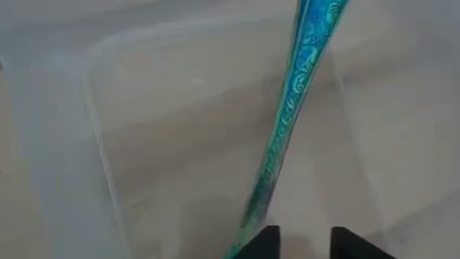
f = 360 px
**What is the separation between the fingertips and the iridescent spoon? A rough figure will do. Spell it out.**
seven centimetres

